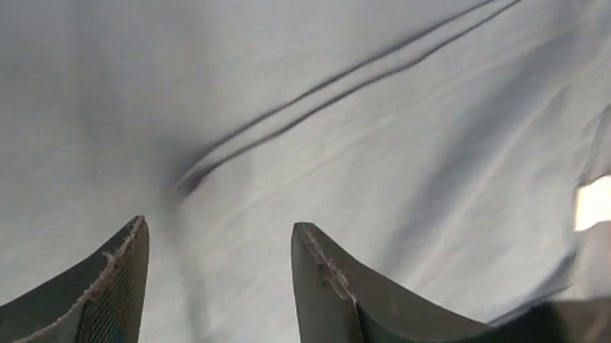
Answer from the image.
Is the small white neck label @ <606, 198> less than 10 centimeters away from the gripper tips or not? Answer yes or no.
No

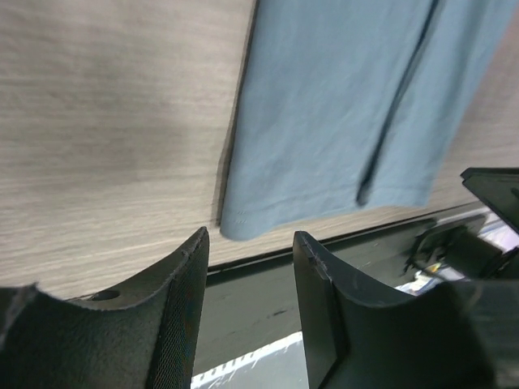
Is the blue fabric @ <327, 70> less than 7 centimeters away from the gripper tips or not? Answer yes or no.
No

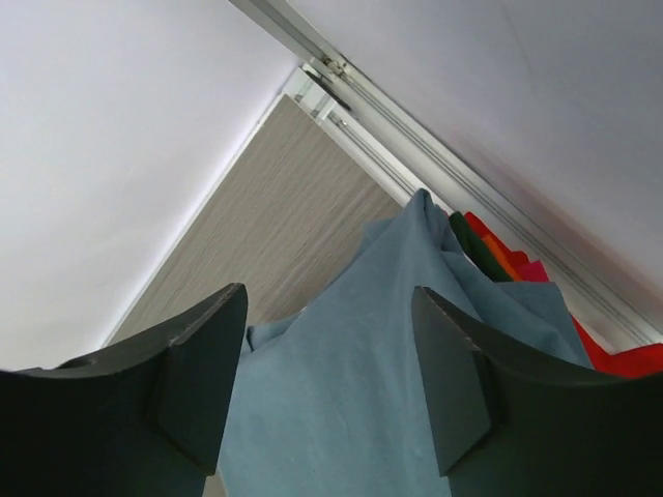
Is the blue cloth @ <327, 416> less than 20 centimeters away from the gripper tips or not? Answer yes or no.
Yes

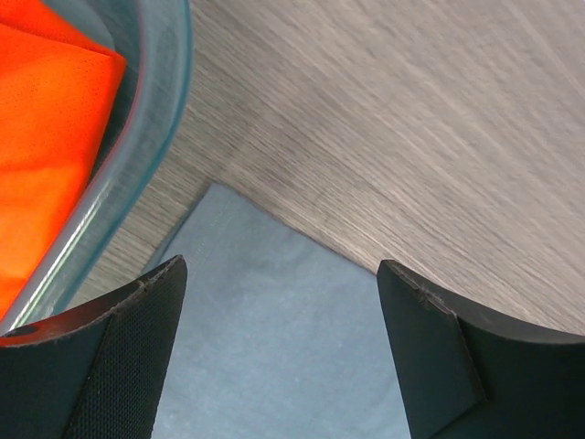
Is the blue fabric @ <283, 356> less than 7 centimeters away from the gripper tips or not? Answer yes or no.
No

